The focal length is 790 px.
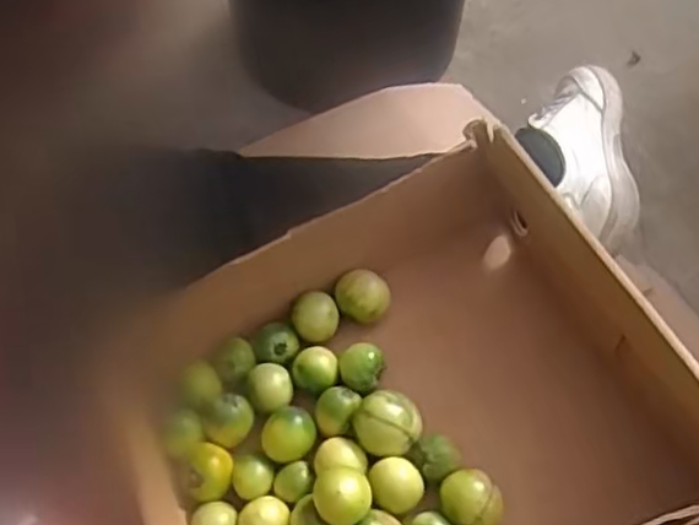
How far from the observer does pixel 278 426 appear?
0.56m

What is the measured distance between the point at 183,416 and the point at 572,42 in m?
0.62

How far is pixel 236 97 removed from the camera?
90.5 cm

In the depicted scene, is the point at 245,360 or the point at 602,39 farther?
the point at 602,39

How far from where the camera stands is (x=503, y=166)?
573 mm

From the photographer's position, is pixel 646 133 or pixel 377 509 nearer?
pixel 377 509

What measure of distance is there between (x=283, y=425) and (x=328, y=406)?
0.112 feet

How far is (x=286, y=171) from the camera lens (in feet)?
2.01

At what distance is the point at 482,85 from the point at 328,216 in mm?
441

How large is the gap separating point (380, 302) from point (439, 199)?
0.09 m

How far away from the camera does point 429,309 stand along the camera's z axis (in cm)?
63.8

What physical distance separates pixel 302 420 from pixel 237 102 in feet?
1.51

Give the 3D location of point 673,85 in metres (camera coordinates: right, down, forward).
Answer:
(0.348, -0.192, 0.896)

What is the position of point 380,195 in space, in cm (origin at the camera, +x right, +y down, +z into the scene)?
(2.0, -4.5, 54.2)

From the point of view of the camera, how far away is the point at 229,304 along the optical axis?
569 millimetres

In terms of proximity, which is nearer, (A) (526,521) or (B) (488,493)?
(B) (488,493)

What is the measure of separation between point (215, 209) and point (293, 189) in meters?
0.06

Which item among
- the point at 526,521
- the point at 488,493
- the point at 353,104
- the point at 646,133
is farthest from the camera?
the point at 646,133

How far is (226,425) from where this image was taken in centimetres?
56.8

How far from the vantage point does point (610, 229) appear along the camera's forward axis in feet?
2.17

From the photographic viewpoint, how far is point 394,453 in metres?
0.55

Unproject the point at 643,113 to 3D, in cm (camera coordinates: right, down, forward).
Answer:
(30.5, -15.7, 86.6)

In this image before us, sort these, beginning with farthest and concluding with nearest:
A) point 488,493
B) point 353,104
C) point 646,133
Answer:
1. point 646,133
2. point 353,104
3. point 488,493
